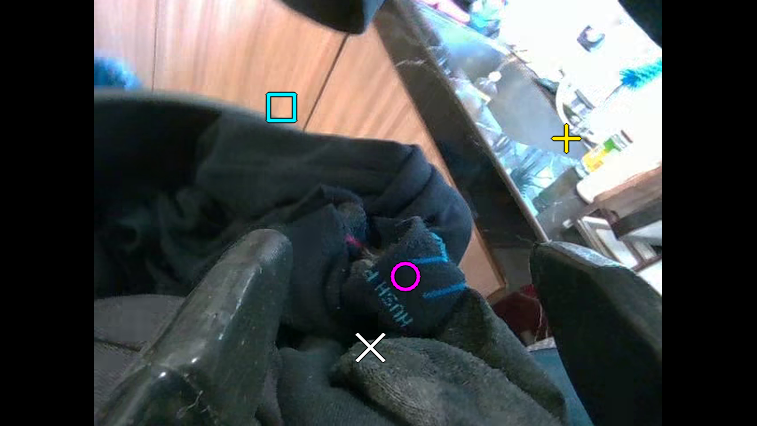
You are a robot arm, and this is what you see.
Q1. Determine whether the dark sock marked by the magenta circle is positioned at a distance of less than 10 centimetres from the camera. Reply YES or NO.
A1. NO

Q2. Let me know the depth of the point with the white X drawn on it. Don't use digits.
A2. Thirteen centimetres

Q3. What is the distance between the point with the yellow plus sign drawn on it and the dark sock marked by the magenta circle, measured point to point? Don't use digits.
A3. Eighty-three centimetres

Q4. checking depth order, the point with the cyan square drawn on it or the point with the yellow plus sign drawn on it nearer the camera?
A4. The point with the yellow plus sign drawn on it

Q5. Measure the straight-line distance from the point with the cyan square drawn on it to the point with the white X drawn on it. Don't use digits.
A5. One hundred two centimetres

